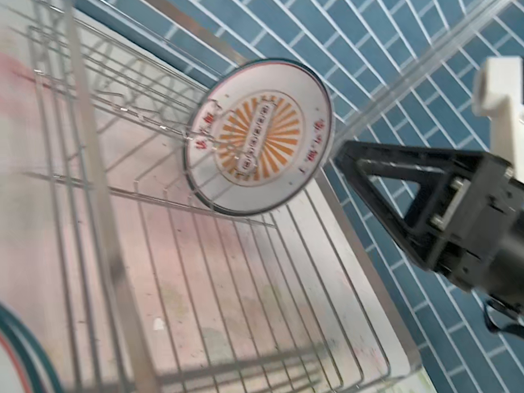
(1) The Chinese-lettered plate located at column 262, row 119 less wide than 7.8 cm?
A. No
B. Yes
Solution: A
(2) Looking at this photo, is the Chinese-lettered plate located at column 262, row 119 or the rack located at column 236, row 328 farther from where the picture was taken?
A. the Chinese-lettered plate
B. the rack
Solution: A
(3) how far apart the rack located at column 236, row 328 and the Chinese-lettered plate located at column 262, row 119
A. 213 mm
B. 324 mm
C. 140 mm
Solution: A
